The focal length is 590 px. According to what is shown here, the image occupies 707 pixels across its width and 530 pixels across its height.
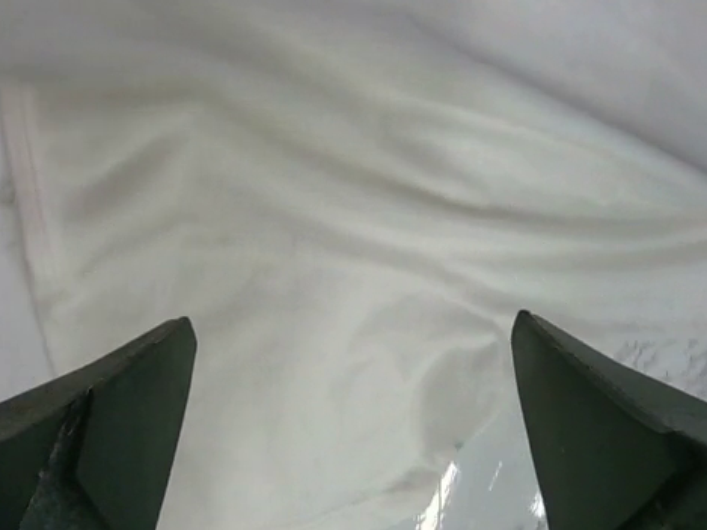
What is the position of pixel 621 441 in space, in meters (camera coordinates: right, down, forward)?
(0.041, 0.027, 0.089)

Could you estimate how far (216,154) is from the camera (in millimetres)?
222

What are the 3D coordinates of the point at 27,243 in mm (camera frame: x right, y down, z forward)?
(-115, -8, 208)

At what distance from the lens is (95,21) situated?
187 mm

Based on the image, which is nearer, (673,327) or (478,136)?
(478,136)

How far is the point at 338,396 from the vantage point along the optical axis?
0.300 m

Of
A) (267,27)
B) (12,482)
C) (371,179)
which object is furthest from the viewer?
(371,179)

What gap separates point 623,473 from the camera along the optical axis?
89mm

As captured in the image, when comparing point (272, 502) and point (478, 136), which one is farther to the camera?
point (272, 502)

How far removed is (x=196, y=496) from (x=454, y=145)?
0.686 ft

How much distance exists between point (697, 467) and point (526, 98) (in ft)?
0.740

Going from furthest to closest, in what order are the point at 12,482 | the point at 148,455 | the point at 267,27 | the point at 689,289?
the point at 689,289, the point at 267,27, the point at 148,455, the point at 12,482

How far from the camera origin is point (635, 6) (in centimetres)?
27.0

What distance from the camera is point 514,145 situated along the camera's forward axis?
0.276m

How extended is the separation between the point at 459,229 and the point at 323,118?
9.1 centimetres

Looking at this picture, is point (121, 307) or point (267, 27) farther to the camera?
point (121, 307)

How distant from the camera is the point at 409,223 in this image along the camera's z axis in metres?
0.271

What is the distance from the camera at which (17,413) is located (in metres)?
0.088

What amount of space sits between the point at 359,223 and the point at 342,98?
5.5 centimetres

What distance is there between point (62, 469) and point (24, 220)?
5.79 inches

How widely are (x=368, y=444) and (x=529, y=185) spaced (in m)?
0.162

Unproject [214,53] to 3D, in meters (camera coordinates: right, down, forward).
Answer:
(-0.049, -0.074, 0.206)

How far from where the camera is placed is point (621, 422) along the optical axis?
88 millimetres
